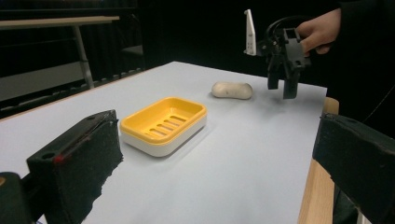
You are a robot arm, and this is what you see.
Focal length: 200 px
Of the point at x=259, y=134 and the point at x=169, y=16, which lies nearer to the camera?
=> The point at x=259, y=134.
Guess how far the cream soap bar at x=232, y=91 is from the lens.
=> Roughly 46 cm.
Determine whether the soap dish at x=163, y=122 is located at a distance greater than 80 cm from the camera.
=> Nope.
